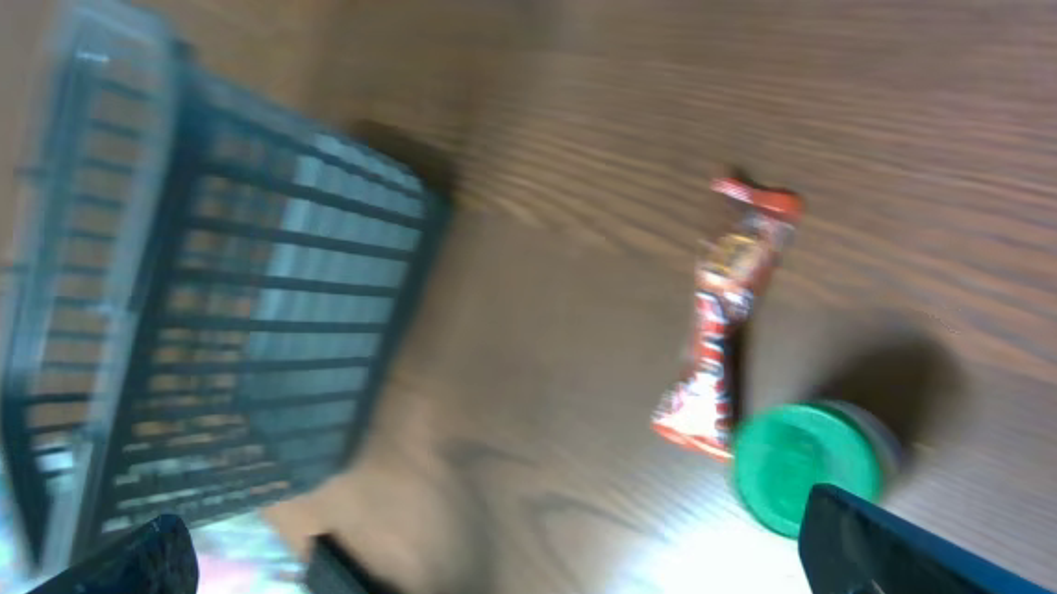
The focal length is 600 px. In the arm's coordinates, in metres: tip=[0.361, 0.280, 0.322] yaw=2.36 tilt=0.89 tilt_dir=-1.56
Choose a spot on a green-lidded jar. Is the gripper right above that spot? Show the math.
Green-lidded jar: at (809, 443)
Going straight down, the gripper lands at: (834, 467)
Offset right in the image ≈ -0.009 m
Offset up in the image ≈ 0.011 m
Image right, in the arm's axes = (cos(yaw), sin(yaw)) = (cos(2.36), sin(2.36)) = (-0.710, 0.704)
Image up, in the arm's axes = (-sin(yaw), cos(yaw)) = (-0.704, -0.710)
Move = offset right × image right + offset up × image up = -0.009 × (-0.710, 0.704) + 0.011 × (-0.704, -0.710) = (-0.001, -0.014) m
New position = tip + move = (0.361, 0.280) + (-0.001, -0.014) = (0.360, 0.266) m
Distance to move = √((-0.001)² + (-0.014)²) = 0.014 m
Lined up (within 0.02 m)? 0.014 < 0.02, so yes
